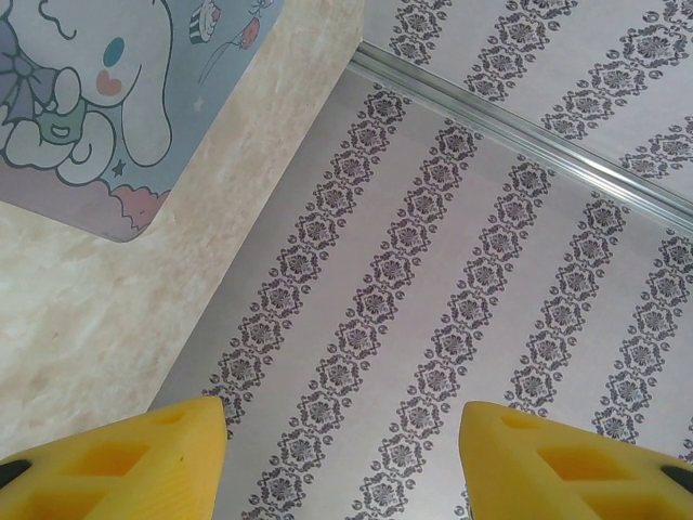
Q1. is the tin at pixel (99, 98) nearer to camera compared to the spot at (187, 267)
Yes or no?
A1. yes

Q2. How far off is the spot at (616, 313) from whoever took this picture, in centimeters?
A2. approx. 66.4 cm

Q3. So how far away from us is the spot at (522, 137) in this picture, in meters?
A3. approx. 0.691 m

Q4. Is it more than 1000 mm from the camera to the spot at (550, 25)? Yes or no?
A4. no

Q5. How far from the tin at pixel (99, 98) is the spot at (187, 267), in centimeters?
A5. approx. 34.3 cm

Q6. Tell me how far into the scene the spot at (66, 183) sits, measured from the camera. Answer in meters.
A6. approx. 0.115 m

